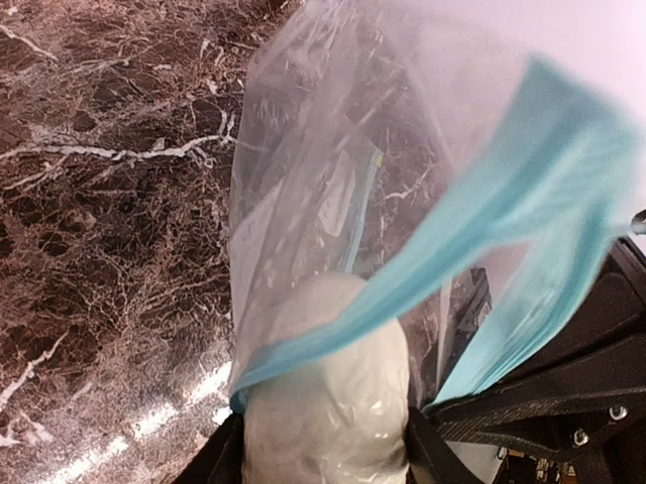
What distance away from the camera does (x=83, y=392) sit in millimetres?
170

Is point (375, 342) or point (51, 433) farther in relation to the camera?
point (51, 433)

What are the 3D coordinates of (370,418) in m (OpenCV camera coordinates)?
(0.012, 0.039, 0.069)

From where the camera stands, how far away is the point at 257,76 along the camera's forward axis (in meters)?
0.299

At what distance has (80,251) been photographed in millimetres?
183

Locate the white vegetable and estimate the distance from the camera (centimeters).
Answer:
[328, 404], 6.9 centimeters

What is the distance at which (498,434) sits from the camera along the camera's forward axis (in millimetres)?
87

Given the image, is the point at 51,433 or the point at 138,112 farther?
the point at 138,112

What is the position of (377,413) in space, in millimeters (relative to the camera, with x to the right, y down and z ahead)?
(14, 38, 70)

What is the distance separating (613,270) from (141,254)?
0.252m

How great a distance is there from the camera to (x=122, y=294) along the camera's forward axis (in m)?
0.199

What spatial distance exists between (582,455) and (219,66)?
1.156 ft

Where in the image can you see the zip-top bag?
[304, 182]

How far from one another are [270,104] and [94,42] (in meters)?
0.169

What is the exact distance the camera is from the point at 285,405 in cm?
7.1

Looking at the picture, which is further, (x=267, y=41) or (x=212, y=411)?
(x=267, y=41)

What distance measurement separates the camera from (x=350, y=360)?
0.073 m

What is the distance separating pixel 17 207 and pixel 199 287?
5.48 inches

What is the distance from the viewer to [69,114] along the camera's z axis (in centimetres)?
18.1
